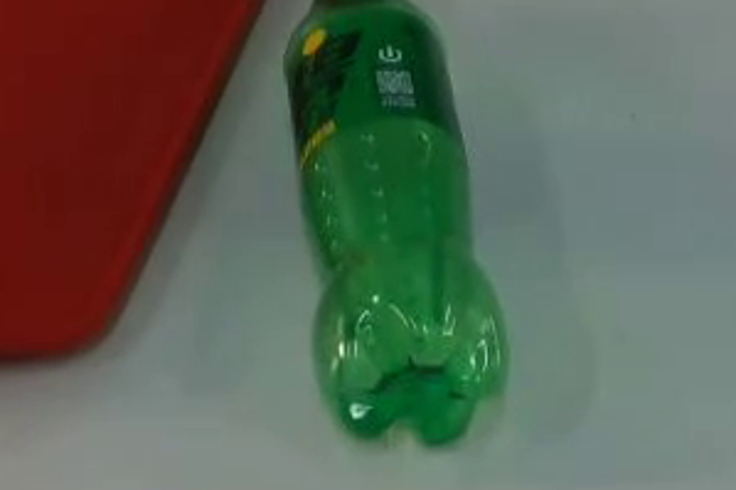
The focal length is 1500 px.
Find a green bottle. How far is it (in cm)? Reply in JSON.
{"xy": [412, 341], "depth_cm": 45.7}
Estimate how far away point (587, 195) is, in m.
0.562
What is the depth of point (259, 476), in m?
0.480
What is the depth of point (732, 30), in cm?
62.4
